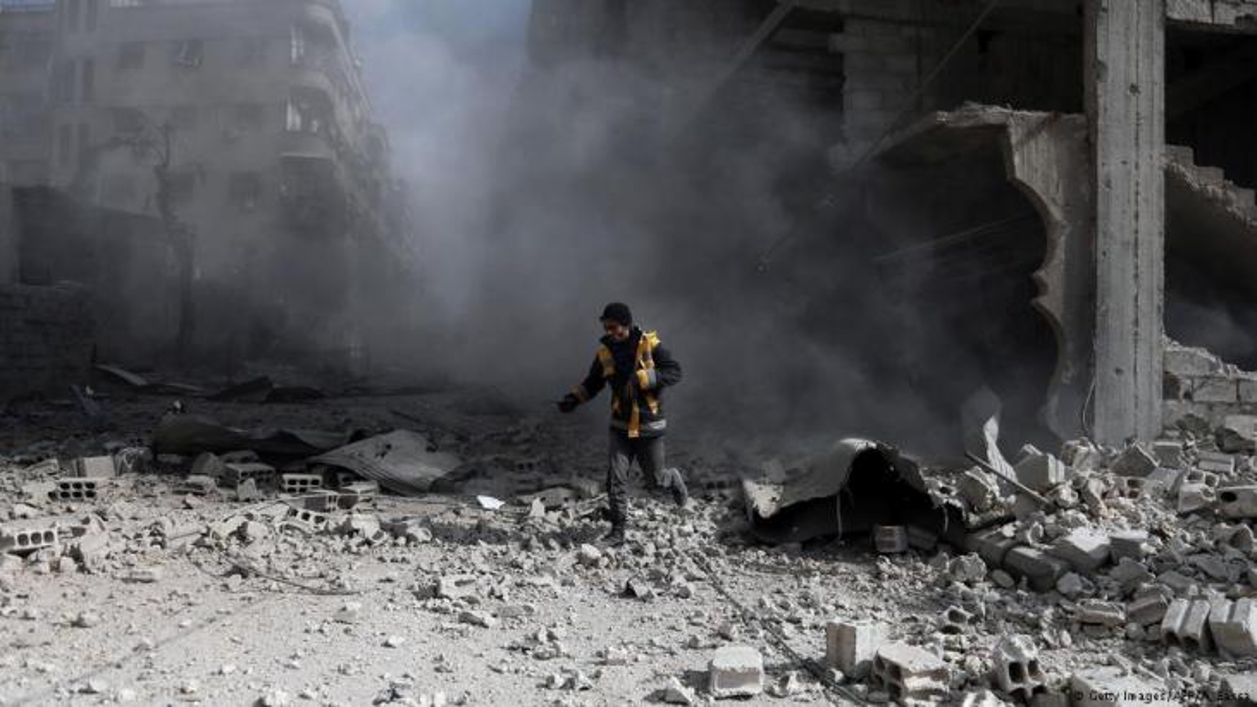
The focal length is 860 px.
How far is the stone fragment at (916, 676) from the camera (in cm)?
335.5
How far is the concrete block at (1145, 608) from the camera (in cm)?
413.3
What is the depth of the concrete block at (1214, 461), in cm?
672.3
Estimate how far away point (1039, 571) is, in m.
4.75
